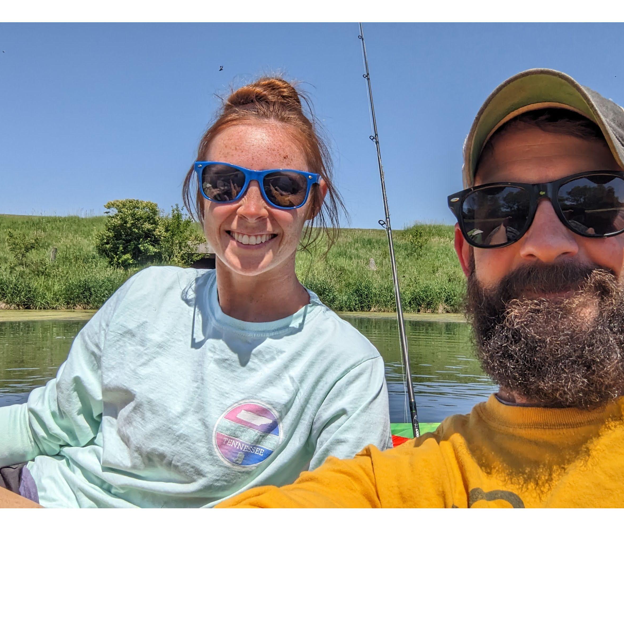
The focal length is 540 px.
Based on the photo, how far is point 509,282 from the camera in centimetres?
87

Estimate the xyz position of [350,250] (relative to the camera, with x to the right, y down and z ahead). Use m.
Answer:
(0.48, -0.77, 6.66)

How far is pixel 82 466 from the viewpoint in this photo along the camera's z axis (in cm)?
130

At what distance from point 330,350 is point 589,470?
53cm

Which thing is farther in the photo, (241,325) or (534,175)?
(241,325)

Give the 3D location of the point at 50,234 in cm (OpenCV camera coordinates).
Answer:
(-680, -204, 1431)

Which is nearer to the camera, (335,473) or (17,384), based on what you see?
(335,473)

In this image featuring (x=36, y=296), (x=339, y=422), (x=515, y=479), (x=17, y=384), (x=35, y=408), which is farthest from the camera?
(x=36, y=296)

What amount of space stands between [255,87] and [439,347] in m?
7.67

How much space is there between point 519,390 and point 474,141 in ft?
1.39

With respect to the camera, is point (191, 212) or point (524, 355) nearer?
point (524, 355)

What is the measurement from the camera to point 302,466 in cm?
118

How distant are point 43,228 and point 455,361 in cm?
1169

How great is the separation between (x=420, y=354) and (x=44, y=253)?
9890mm

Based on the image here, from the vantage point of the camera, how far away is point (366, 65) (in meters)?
2.39

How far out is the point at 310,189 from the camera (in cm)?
127

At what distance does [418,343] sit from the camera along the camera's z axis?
8.90 metres

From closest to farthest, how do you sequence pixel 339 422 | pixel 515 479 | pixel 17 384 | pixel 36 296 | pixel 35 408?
pixel 515 479
pixel 339 422
pixel 35 408
pixel 17 384
pixel 36 296

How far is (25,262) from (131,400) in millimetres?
13298

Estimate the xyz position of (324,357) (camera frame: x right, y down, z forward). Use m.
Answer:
(0.03, 0.09, 1.14)

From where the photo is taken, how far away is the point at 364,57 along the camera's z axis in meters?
2.33

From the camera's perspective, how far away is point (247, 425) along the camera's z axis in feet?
3.76

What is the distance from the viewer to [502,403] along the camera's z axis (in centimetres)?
90
